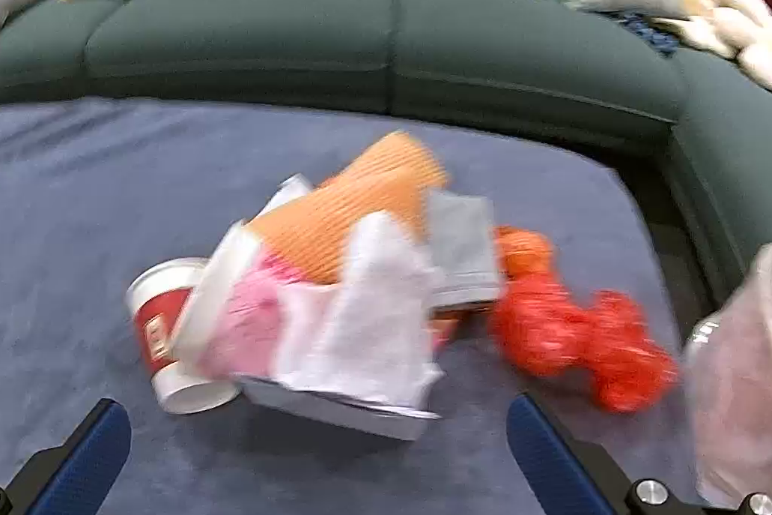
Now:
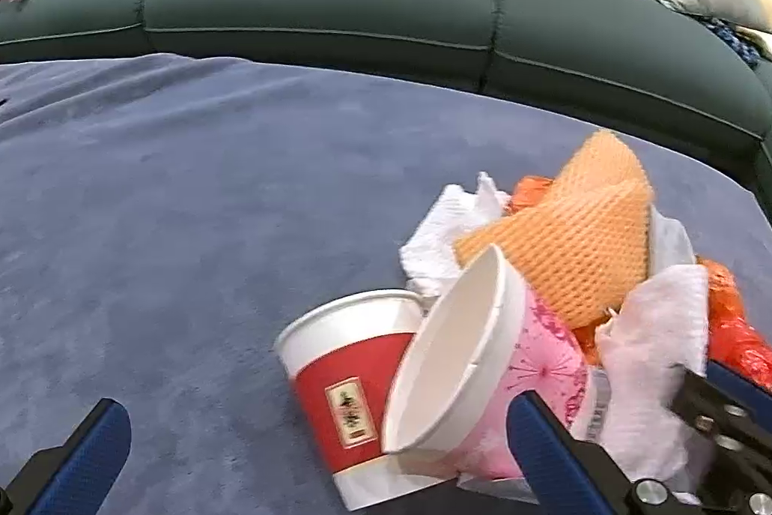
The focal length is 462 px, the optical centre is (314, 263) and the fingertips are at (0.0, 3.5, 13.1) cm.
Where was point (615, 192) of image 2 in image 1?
[385, 177]
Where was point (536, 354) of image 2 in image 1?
[255, 291]
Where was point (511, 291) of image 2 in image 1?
[236, 248]
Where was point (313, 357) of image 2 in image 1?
[139, 306]
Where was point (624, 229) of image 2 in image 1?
[390, 205]
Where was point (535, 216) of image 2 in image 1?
[305, 199]
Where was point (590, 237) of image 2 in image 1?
[352, 212]
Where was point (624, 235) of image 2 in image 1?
[390, 210]
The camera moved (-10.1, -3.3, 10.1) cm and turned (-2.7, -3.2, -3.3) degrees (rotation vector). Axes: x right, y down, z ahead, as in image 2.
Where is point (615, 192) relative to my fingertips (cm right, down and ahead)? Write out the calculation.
Same point in image 1: (385, 177)
Lens distortion: too large to triangulate
Estimated depth ≈ 22.0 cm
Right of the camera ≈ 17.1 cm
Down from the camera ≈ -4.0 cm
From the fingertips = (right, down, depth) − fingertips = (17.1, -4.0, 22.0) − (0.0, 3.5, 13.1) = (17.1, -7.5, 8.9) cm
Would the fingertips close on that exact spot? no
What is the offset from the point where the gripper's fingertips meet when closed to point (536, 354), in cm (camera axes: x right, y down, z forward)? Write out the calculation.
Same point in image 1: (255, 291)
Lens distortion: too large to triangulate
Estimated depth ≈ 15.8 cm
Right of the camera ≈ 8.4 cm
Down from the camera ≈ 3.4 cm
From the fingertips = (right, down, depth) − fingertips = (8.4, 3.4, 15.8) − (0.0, 3.5, 13.1) = (8.4, -0.1, 2.7) cm
Would the fingertips close on that exact spot? no
